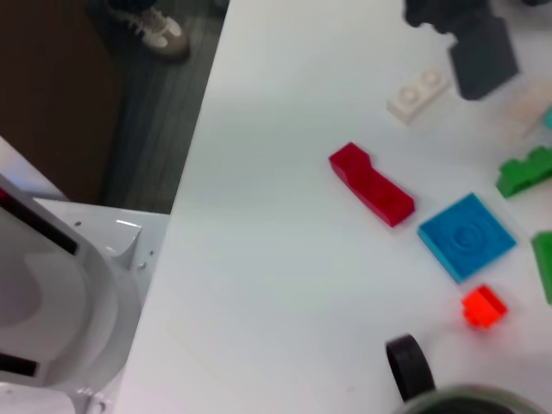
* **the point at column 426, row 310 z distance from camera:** 24 centimetres
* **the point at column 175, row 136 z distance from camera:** 131 centimetres
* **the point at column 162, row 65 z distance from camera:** 139 centimetres
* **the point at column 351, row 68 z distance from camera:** 30 centimetres
